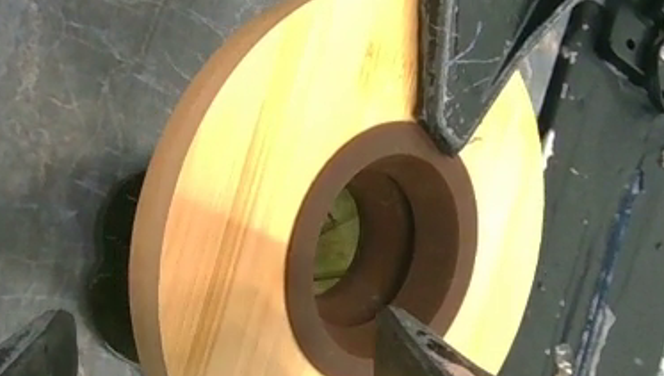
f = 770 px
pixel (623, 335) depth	412 millimeters
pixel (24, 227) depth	264 millimeters
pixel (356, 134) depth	165 millimeters
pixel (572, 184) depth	405 millimeters
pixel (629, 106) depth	431 millimeters
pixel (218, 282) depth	146 millimeters
